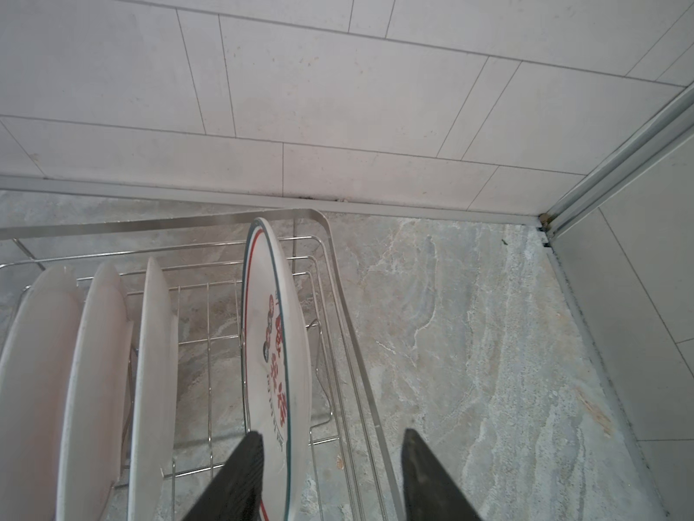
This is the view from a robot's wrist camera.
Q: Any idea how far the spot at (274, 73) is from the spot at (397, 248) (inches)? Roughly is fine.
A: My estimate is 10 in.
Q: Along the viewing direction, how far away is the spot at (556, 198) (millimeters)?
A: It's about 517 mm away.
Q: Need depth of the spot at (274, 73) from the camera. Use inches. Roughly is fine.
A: 13 in.
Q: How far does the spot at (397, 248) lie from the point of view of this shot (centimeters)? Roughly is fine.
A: Looks like 43 cm.
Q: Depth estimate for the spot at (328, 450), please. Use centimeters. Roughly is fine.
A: Around 28 cm.
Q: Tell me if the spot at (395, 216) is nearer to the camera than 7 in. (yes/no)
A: No
